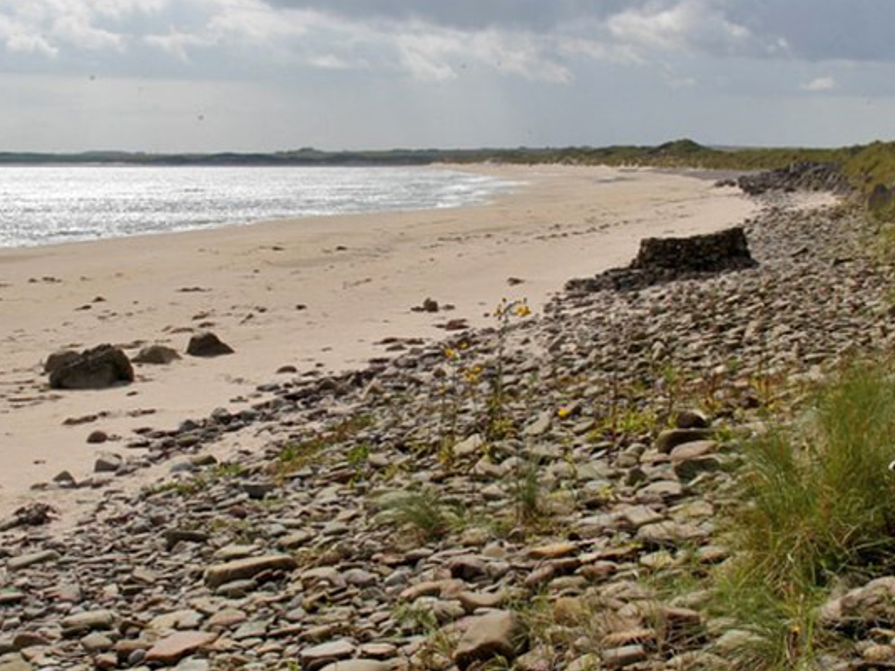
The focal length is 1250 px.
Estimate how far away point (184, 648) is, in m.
4.793
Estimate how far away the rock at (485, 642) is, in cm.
419.1
